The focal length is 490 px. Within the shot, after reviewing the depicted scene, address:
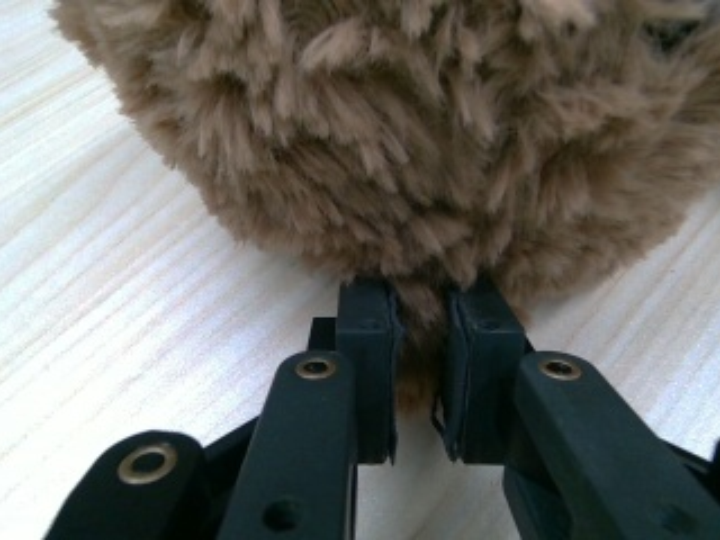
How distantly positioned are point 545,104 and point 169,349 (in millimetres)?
101

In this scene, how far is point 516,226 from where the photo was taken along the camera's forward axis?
7.9 centimetres

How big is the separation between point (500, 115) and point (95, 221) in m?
0.128

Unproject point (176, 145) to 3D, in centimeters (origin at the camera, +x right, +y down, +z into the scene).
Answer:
(-2.9, -1.9, 7.6)

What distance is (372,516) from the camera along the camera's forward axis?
97mm

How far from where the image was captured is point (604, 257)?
0.295 ft

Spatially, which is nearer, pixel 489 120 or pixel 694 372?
pixel 489 120

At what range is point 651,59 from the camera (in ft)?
0.199

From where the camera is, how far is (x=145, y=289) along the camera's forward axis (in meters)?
0.132

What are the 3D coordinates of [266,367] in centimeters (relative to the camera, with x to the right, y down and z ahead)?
(-2.2, 2.3, 11.6)

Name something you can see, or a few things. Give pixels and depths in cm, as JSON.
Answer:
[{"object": "teddy bear", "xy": [419, 124], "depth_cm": 6.5}]

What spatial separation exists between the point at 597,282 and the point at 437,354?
5.0cm

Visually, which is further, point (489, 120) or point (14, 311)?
point (14, 311)

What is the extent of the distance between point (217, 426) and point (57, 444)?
38 millimetres

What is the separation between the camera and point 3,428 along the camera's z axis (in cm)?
11.6

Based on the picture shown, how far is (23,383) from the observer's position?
12.1 cm

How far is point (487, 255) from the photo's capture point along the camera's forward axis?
3.21 inches
